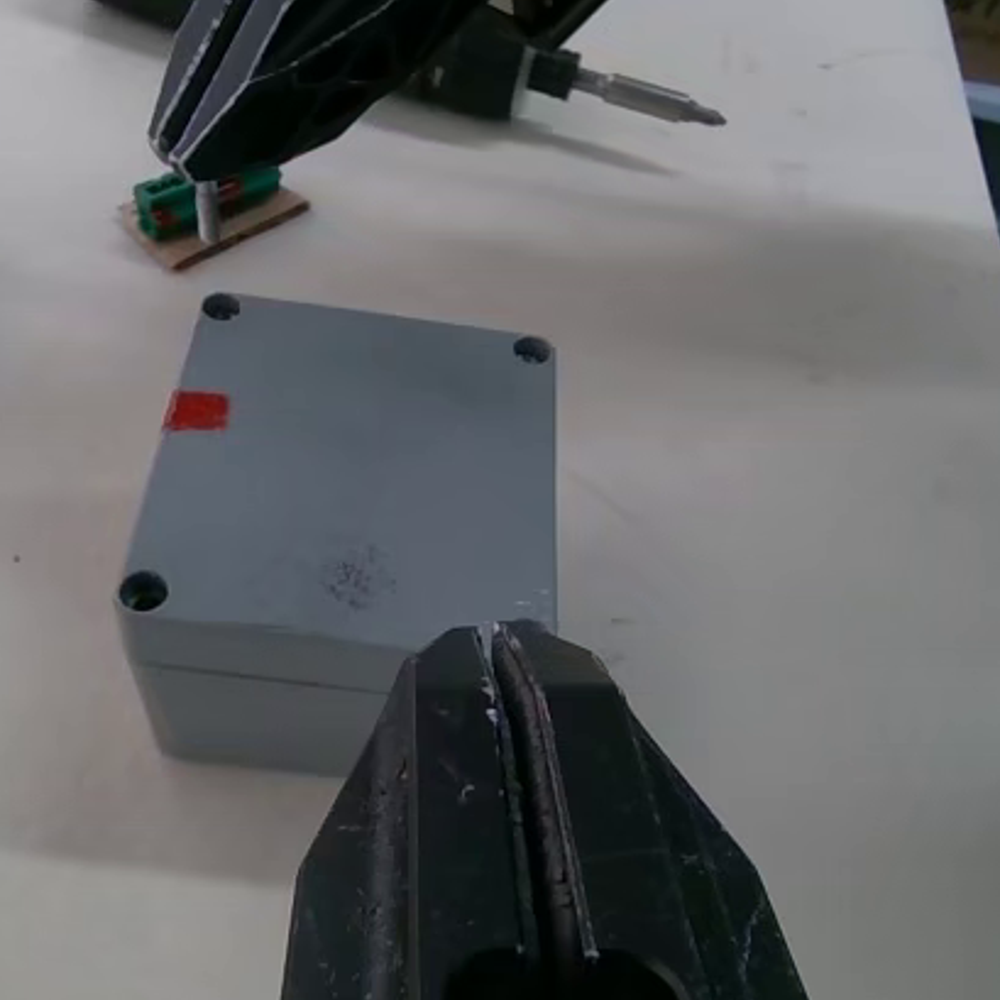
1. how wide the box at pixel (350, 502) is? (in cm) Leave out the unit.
7
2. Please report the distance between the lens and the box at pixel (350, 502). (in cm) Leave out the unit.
16
